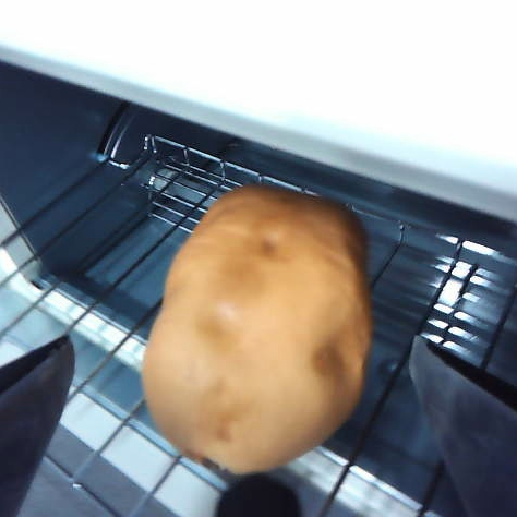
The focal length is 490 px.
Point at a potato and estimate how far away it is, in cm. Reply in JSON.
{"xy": [260, 325], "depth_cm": 12.0}
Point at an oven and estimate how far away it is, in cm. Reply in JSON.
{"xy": [386, 92], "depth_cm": 7.5}
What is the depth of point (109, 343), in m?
0.23
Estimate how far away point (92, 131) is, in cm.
25.8
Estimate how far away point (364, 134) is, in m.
0.08
